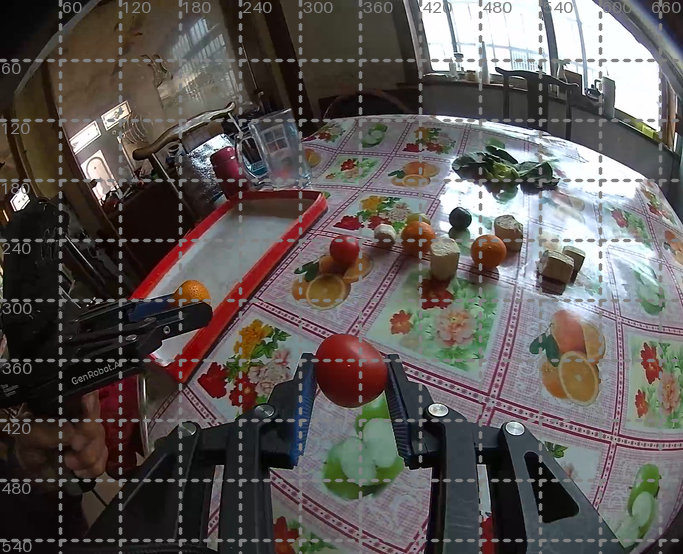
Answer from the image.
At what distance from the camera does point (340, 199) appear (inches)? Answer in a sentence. In this image, the depth of point (340, 199) is roughly 15.2 inches.
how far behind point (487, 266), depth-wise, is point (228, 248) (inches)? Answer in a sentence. Taking point (487, 266) as the reference, point (228, 248) is farther away by 5.3 inches.
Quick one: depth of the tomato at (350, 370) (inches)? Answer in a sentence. The tomato at (350, 370) has a depth from the camera of 4.1 inches.
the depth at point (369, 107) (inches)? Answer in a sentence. Measured from the camera, point (369, 107) is 57.3 inches away.
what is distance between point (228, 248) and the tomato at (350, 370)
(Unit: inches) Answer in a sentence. The direct distance between point (228, 248) and the tomato at (350, 370) works out to 12.9 inches.
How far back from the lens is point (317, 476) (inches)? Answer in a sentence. Looking through the camera, point (317, 476) is about 5.8 inches away.
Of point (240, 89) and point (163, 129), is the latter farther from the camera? Yep.
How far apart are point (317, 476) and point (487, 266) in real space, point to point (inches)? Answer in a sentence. The real-world distance between point (317, 476) and point (487, 266) is approximately 9.0 inches.
